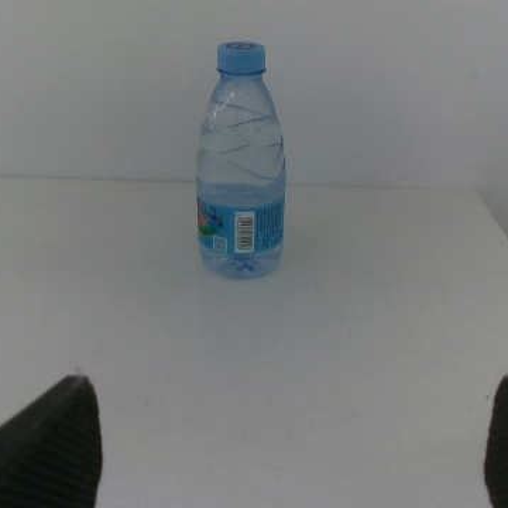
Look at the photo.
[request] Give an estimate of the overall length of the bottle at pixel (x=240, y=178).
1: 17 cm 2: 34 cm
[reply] 1
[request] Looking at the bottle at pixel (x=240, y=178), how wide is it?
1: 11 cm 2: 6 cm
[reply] 2
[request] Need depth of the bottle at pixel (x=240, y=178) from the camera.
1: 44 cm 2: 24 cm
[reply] 1
